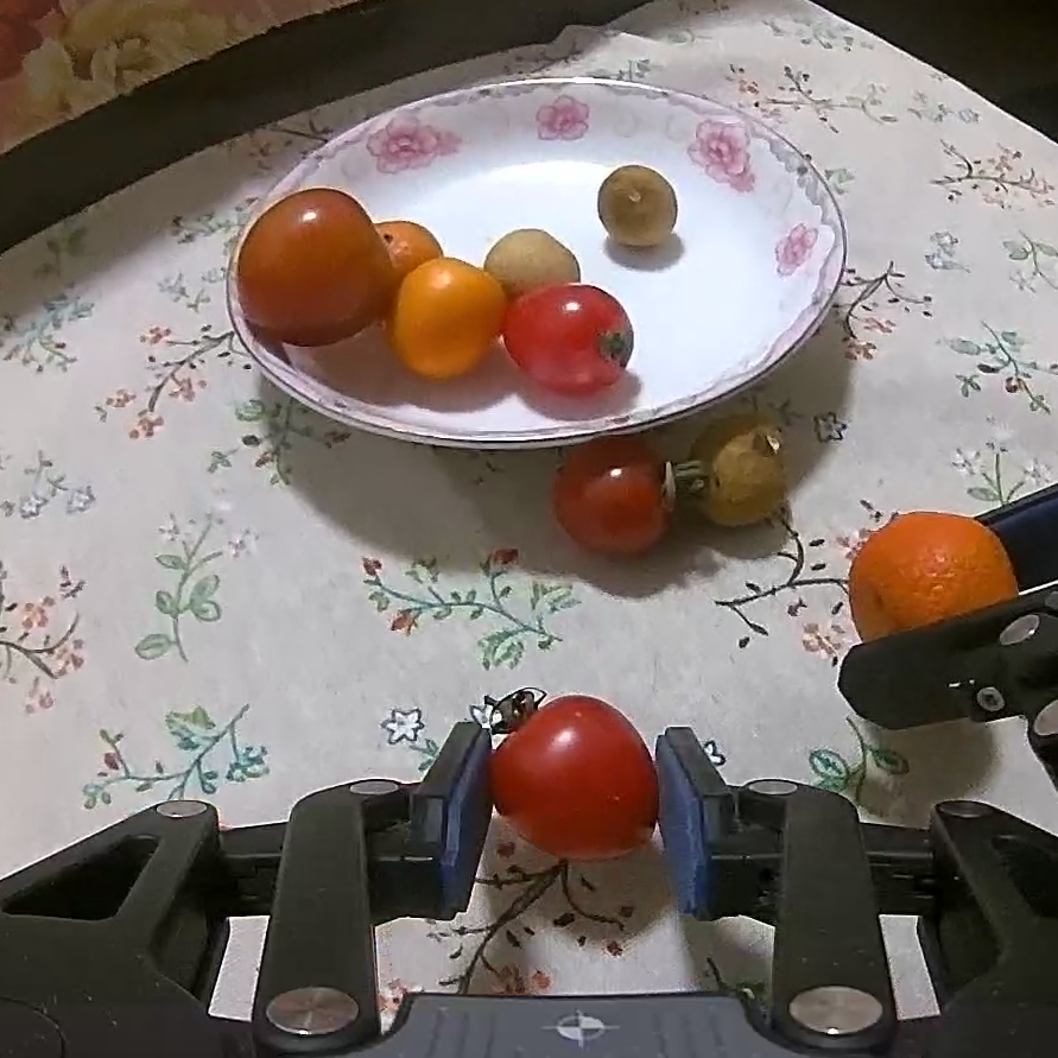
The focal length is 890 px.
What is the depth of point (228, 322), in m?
0.278
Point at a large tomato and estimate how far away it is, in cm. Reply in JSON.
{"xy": [315, 278], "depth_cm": 21.2}
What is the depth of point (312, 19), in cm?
31.6
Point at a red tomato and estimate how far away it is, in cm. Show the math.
Location: (571, 777)
Edges: (525, 723), (636, 848)
Size in pixels = √((636 - 525)² + (848 - 723)²) = 167 px
True size ≈ 2.9 cm
Depth = focal length × true size / size in pixels = 890 × 2.9 / 167 = 15.5 cm
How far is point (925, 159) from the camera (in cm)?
32.0
